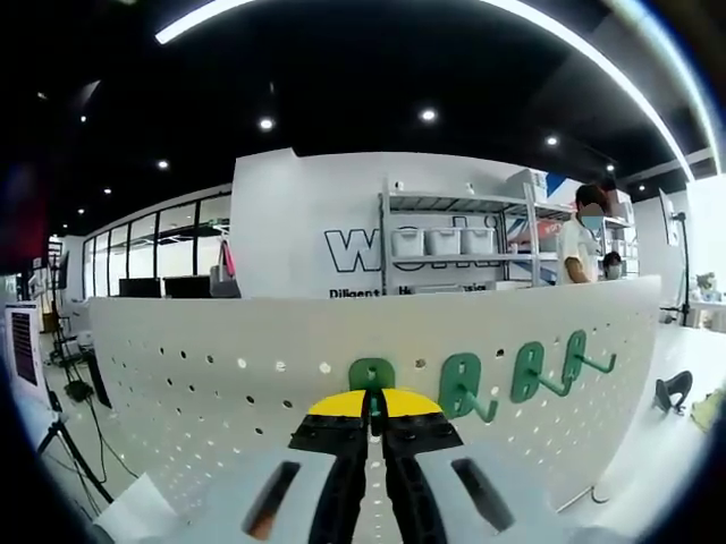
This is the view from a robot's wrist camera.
At what distance from the camera does the surface at x=415, y=167 appear in meters?
=> 2.54 m
What is the depth value of the green hook located at x=371, y=375 in meters?
=> 0.12 m
Tell me the distance from the viewpoint to the surface at x=515, y=135. Give it in meters.
=> 2.18 m
Let me know the depth of the pegboard located at x=204, y=397. Give it in meters.
=> 0.12 m
How far is the surface at x=368, y=175 from me, looking through this camera in meters?
=> 2.52 m
Could you estimate how far the surface at x=340, y=260 is from the camera in meters?
=> 2.53 m
camera to the surface at x=424, y=198 distance pls
Give it in meters.
=> 2.10 m
Depth reading at the surface at x=309, y=229 in meters?
=> 2.49 m
